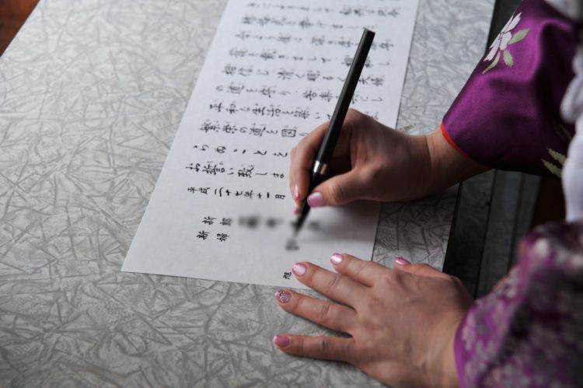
Guess the length of the black calligraphy pen at (336, 124).
15.5 centimeters

How far into the scene is the black calligraphy pen at (336, 124), counting from the camera?
69.2 centimeters

